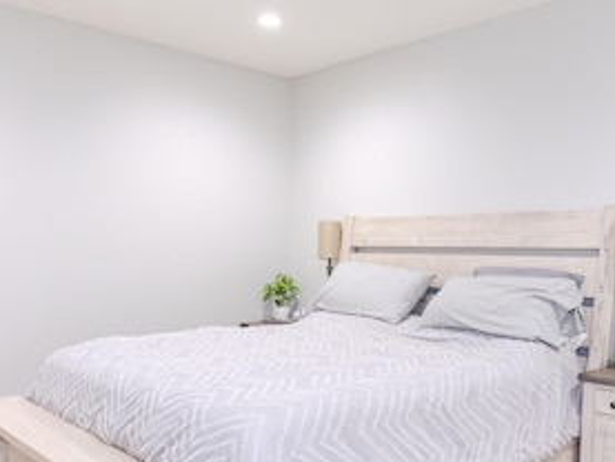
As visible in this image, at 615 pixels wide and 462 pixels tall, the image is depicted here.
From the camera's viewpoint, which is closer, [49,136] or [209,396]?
[209,396]

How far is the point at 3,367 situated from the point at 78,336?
0.46m

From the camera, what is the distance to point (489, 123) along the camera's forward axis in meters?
3.90

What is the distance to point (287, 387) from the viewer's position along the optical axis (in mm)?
2179

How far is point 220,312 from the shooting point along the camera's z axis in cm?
498

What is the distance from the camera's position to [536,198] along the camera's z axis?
3608 mm

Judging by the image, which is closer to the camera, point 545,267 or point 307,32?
point 545,267

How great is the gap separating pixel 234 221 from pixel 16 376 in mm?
1863

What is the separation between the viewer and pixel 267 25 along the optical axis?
4.19 metres

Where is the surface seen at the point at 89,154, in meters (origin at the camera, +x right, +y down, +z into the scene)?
(-1.39, -0.48, 4.36)

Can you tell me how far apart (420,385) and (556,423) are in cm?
90

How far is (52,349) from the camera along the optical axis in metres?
4.18

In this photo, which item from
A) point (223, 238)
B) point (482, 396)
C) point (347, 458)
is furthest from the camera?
point (223, 238)

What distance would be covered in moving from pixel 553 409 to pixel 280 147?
3.29 meters

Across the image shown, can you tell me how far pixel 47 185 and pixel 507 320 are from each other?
292 centimetres

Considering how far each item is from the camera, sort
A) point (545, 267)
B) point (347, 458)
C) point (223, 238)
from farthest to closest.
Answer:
point (223, 238) > point (545, 267) > point (347, 458)

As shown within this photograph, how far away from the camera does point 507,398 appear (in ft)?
8.35

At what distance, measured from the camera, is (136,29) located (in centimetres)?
440

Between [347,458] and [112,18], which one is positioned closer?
[347,458]

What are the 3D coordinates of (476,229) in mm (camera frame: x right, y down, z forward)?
(1040, -2, 3811)

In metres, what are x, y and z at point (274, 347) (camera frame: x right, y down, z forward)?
(-0.15, 0.57, 3.09)

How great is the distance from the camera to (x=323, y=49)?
467 centimetres

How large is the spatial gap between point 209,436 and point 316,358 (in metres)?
0.91
